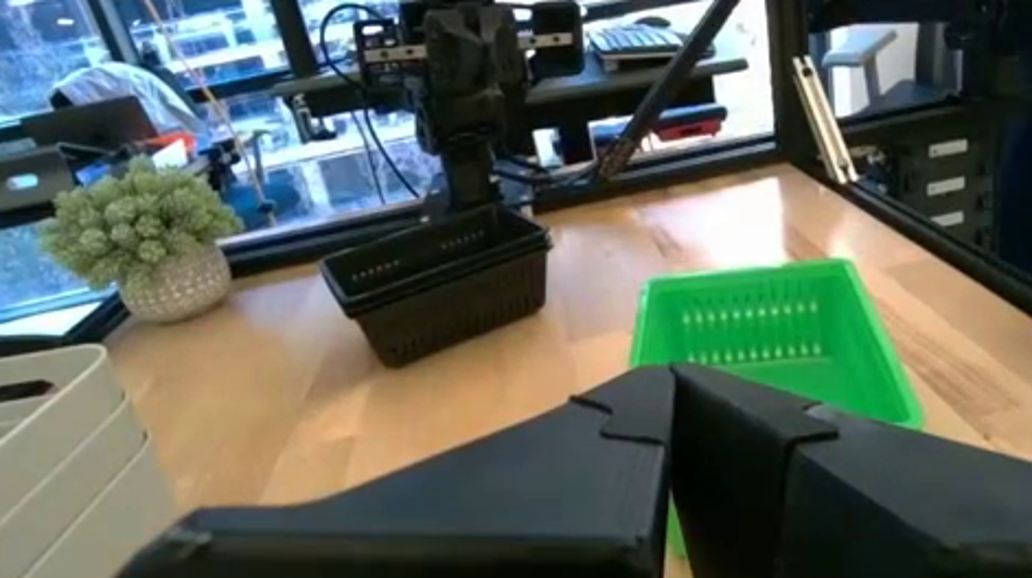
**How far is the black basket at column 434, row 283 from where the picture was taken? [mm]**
It's about 509mm away.

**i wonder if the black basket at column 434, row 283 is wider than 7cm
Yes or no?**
yes

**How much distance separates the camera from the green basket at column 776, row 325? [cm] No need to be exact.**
41cm or so.

